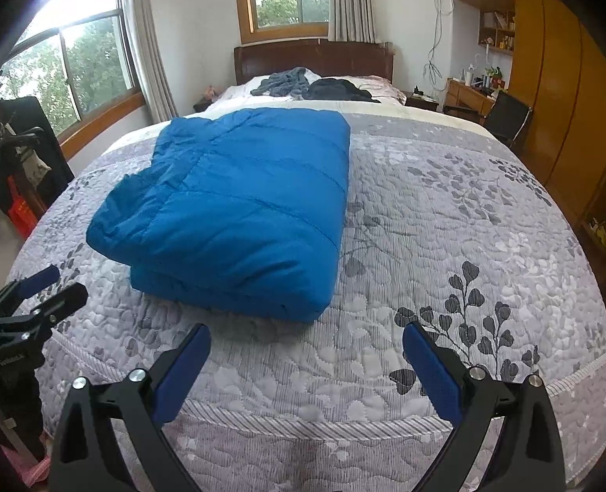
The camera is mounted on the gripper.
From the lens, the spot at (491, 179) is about 33 cm away.
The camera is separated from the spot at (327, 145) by 23 cm.
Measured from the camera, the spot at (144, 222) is 15 cm away.
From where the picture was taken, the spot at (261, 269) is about 15 cm away.
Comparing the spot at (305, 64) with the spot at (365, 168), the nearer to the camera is the spot at (365, 168).
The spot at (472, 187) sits 32 cm from the camera.
